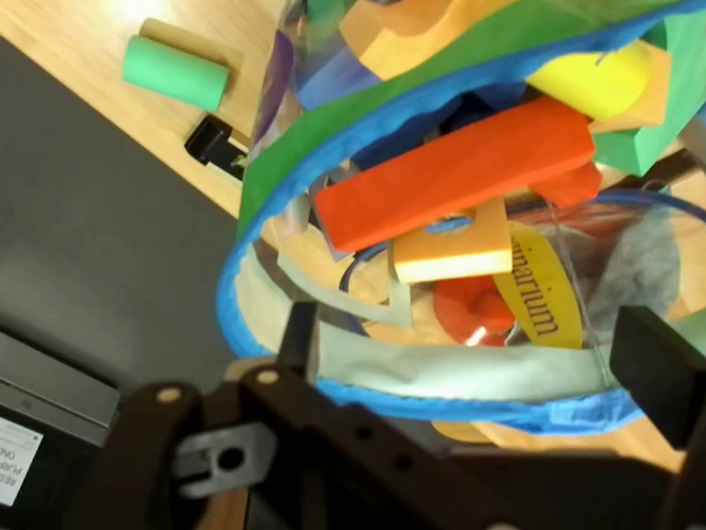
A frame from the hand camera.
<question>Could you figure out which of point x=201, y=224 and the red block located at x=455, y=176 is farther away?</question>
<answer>point x=201, y=224</answer>
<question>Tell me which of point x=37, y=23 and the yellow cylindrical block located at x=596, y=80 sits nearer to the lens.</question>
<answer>the yellow cylindrical block located at x=596, y=80</answer>
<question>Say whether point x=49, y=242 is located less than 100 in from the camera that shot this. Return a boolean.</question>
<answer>true</answer>
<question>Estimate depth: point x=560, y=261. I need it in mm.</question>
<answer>413 mm</answer>
